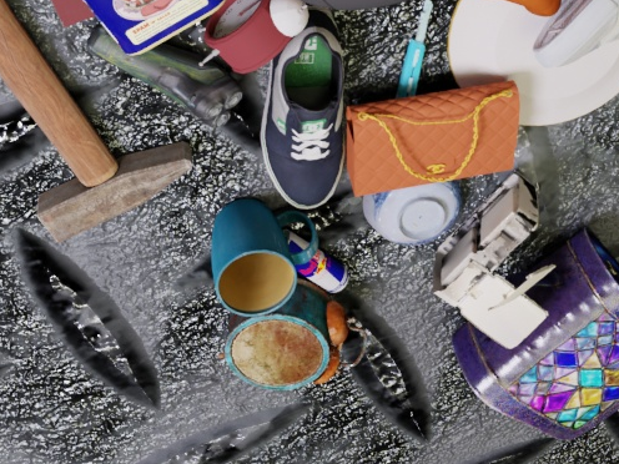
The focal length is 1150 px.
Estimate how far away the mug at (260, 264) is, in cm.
118.3
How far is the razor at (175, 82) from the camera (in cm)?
108.0
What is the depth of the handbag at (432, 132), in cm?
117.1
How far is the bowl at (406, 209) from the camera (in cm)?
124.0
